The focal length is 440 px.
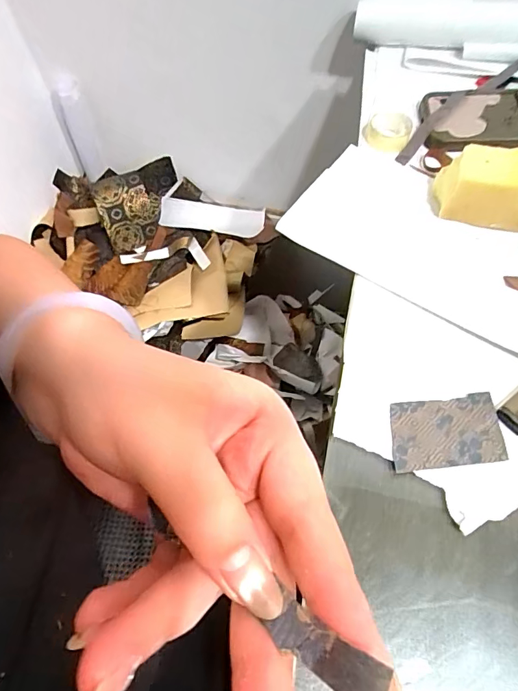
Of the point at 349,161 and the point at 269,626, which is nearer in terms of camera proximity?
the point at 269,626

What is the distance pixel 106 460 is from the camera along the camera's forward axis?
0.472 feet

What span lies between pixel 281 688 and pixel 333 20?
0.612 meters

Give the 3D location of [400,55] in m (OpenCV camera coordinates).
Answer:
(0.155, -0.318, 0.478)

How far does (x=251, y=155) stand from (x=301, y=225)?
42.4cm

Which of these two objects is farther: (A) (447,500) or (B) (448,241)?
(B) (448,241)

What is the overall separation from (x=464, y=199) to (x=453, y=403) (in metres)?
0.168

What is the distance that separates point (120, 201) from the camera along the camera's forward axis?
2.507 ft

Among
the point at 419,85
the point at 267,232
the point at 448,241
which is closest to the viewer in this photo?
the point at 448,241

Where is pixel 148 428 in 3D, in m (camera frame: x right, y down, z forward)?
(-0.034, 0.025, 0.133)

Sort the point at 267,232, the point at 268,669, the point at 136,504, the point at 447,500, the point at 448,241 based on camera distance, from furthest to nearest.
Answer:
the point at 267,232, the point at 448,241, the point at 447,500, the point at 136,504, the point at 268,669

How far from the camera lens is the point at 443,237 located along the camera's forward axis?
0.372 meters

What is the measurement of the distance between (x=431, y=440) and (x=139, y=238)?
662 mm

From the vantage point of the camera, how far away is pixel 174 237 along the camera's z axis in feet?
2.681

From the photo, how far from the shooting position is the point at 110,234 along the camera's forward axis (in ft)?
2.559

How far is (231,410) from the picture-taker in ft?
0.521

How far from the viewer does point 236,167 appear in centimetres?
76.6

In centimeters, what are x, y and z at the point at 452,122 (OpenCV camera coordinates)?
(18.8, -21.7, 42.3)

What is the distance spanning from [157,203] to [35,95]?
249mm

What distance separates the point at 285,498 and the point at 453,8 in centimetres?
60.3

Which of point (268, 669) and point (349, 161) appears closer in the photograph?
point (268, 669)

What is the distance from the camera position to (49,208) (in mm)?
794

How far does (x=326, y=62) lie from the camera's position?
0.569 m
